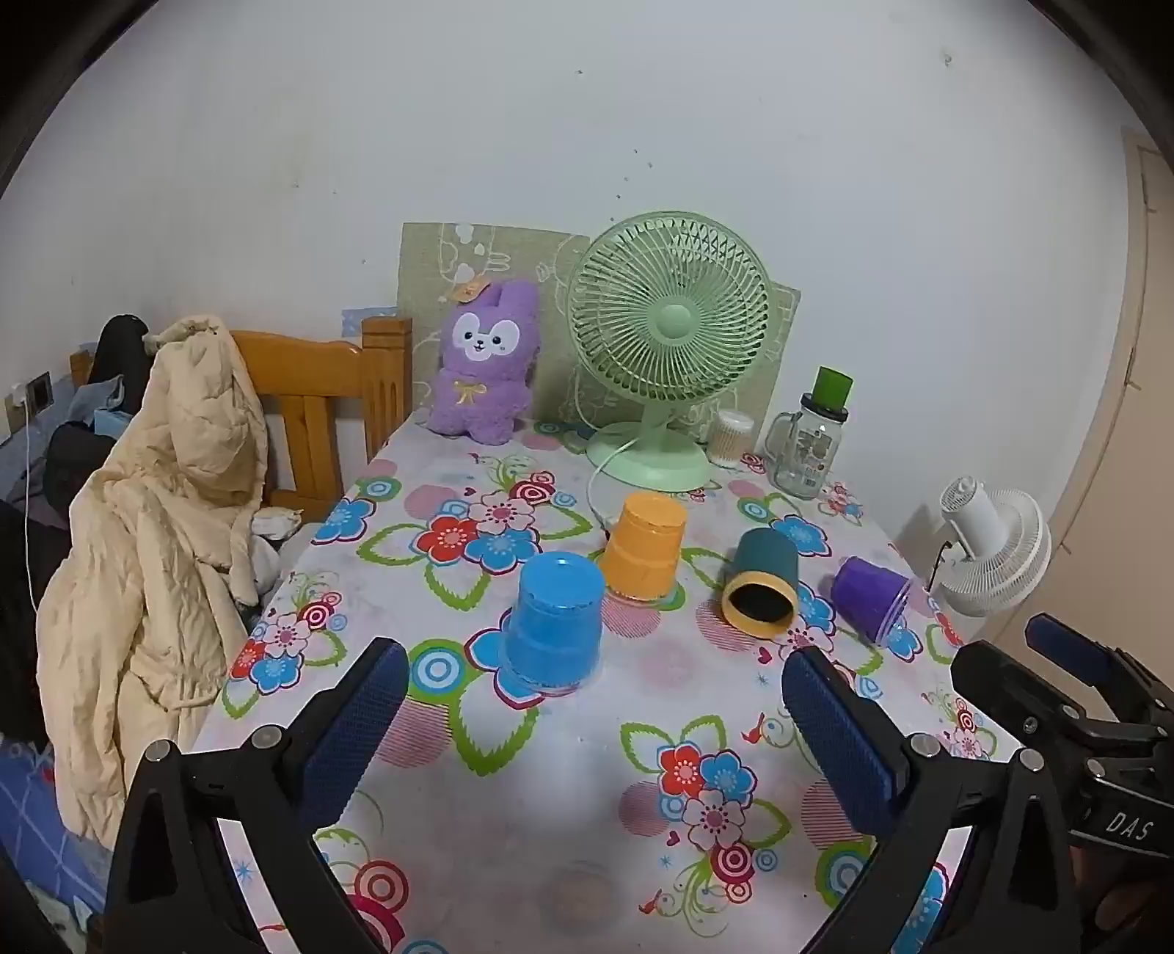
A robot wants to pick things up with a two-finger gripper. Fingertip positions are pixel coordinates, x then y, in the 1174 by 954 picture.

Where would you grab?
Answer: [[720, 558], [801, 586]]

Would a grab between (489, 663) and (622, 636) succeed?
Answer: No

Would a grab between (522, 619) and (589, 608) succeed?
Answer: No

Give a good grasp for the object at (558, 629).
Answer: [[498, 605], [613, 624]]

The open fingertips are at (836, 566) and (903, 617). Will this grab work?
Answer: Yes

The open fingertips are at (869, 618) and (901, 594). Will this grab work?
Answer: Yes

